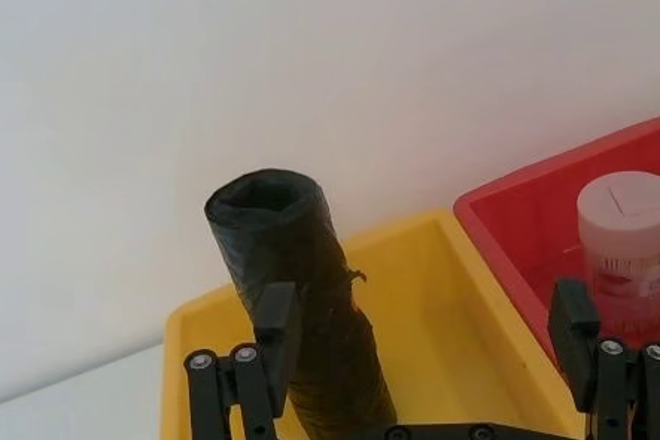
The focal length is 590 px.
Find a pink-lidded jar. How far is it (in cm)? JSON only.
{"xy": [627, 211], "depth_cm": 30.1}
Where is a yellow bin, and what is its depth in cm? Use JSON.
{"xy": [462, 361], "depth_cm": 35.9}
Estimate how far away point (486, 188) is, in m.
0.373
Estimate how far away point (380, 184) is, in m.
0.403
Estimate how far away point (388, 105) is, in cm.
37.7
